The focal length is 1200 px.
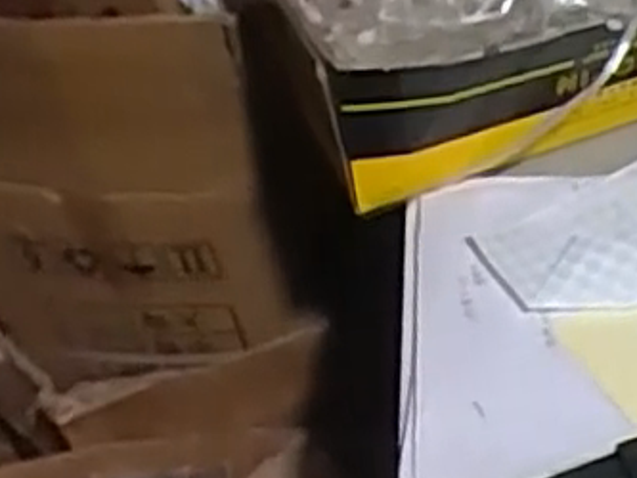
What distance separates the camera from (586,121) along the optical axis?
2.334 feet

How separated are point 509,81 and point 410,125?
6.2 centimetres

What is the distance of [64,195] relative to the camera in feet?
3.297

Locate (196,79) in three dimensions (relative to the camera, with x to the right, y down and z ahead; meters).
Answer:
(-0.083, -0.112, 0.860)

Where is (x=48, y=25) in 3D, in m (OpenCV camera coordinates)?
(-0.186, -0.151, 0.890)

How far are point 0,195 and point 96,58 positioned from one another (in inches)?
8.08

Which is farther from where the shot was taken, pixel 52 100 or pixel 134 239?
pixel 134 239

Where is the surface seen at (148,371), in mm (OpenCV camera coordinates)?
(-146, 116, 1125)

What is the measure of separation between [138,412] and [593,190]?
1.925 ft

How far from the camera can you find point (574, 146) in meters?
0.729

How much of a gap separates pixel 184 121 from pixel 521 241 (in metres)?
0.313

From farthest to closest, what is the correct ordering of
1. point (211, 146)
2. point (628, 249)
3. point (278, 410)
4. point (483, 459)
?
point (278, 410)
point (211, 146)
point (628, 249)
point (483, 459)

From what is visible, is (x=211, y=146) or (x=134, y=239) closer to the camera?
(x=211, y=146)

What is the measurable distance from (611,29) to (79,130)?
44.2 centimetres

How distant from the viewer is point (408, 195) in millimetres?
714

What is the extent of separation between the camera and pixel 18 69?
919mm

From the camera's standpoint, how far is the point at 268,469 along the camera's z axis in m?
1.145

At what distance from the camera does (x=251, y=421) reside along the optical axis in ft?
3.725

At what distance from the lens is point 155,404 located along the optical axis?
1.139 meters

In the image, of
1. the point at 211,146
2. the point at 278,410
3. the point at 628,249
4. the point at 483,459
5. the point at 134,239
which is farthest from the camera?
the point at 278,410

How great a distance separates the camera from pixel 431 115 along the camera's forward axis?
681 mm

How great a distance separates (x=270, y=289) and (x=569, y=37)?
0.444 metres

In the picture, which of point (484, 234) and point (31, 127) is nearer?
point (484, 234)
